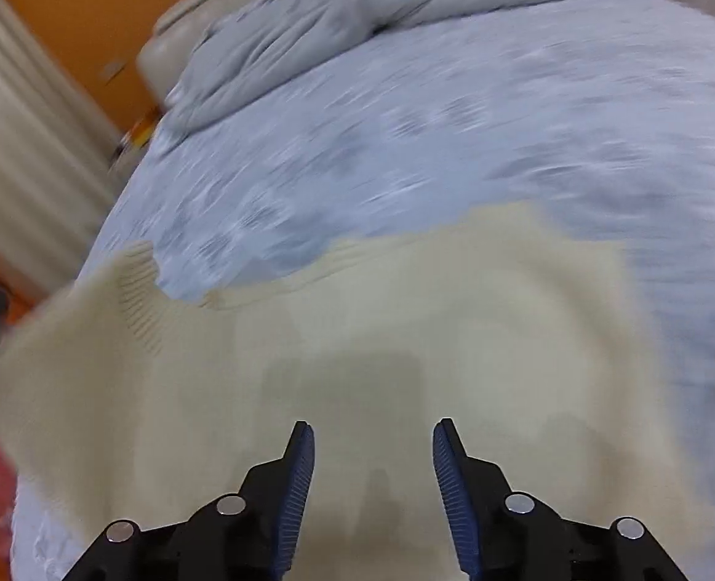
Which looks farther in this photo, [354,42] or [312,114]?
[354,42]

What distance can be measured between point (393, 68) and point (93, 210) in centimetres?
158.1

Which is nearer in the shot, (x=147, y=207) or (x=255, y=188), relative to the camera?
(x=255, y=188)

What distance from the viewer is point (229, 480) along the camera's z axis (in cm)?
22.5

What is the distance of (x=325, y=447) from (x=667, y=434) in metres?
0.206

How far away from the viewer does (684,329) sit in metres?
0.171

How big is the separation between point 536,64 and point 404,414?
510mm

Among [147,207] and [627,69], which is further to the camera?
[147,207]

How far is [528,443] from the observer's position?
17.4cm

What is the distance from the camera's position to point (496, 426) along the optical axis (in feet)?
0.615

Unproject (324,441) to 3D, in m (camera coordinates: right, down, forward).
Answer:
(-0.021, 0.094, 0.226)

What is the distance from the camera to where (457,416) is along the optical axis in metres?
0.201

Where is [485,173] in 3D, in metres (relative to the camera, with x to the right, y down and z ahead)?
(0.115, -0.110, 0.326)

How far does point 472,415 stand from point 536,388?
0.039 m

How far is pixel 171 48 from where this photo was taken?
4.272ft

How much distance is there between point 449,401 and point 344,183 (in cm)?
28.3

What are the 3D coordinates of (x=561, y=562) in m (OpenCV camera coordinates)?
(0.038, 0.049, 0.049)

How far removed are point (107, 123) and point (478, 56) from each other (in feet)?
7.036

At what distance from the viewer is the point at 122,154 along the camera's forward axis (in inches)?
64.64

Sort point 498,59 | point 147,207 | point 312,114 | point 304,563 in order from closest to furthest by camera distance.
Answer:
point 304,563 < point 498,59 < point 312,114 < point 147,207

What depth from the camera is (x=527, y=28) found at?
546 millimetres

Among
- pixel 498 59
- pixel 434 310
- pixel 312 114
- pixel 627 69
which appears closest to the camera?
pixel 434 310

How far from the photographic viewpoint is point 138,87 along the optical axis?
5.348 ft
